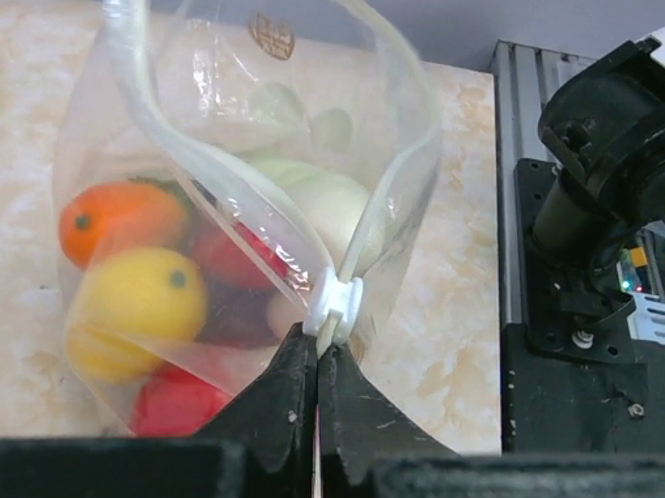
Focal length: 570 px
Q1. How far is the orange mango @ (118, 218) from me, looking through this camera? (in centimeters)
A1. 17.7 centimetres.

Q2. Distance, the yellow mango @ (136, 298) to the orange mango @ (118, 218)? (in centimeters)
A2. 3.0 centimetres.

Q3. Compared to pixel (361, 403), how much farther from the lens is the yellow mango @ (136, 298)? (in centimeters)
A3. 7.1 centimetres.

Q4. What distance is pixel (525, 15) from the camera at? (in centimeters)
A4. 63.0 centimetres.

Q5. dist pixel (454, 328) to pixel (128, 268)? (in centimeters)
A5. 26.4 centimetres.

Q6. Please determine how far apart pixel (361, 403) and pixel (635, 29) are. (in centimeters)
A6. 67.5 centimetres.

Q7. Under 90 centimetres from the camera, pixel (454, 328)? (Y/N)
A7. Y.

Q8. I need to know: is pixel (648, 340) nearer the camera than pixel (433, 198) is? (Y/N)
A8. Y.

